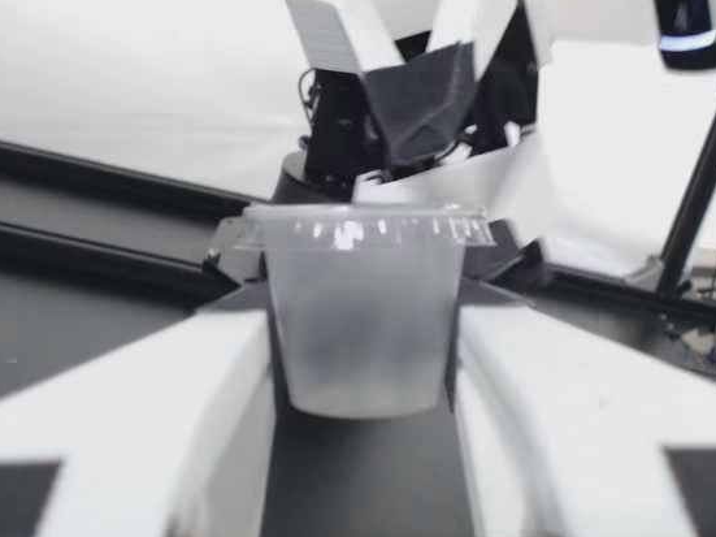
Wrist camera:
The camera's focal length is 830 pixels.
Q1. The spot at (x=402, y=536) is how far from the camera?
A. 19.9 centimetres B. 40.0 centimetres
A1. B

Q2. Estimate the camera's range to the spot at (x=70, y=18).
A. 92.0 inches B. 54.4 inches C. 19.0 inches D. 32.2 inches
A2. D

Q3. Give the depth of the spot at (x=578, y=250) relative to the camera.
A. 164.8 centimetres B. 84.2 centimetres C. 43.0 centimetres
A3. B

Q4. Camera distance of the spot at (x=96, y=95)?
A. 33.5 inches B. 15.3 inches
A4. A

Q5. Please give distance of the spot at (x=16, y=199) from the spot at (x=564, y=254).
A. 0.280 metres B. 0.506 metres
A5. B

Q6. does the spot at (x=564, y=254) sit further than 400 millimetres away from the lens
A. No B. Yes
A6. B

